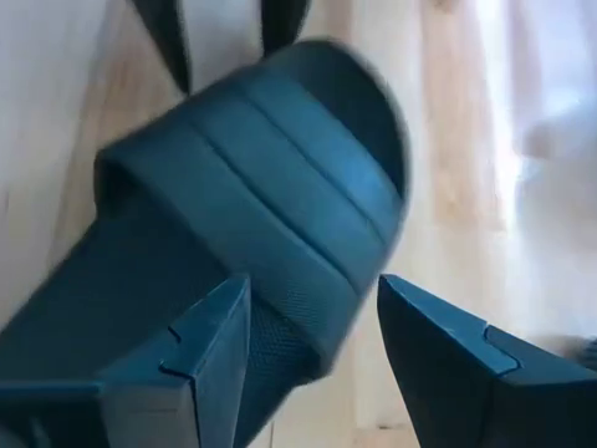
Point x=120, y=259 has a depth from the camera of 12.7 centimeters.
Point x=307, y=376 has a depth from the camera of 12.1 centimeters.
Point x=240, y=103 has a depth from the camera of 12.7 centimeters.
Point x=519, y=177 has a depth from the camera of 22.9 centimeters.
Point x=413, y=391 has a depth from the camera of 8.6 centimeters.
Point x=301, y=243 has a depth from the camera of 12.0 centimeters.
